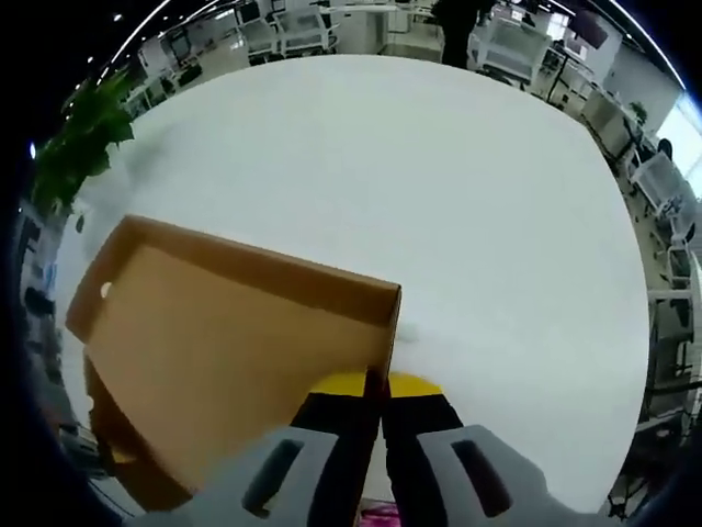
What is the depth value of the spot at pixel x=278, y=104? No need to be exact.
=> Depth: 316 mm.
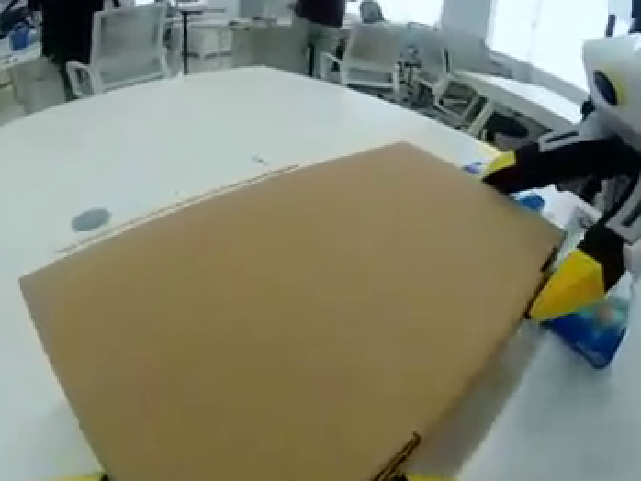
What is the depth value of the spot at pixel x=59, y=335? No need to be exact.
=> Depth: 112 mm.
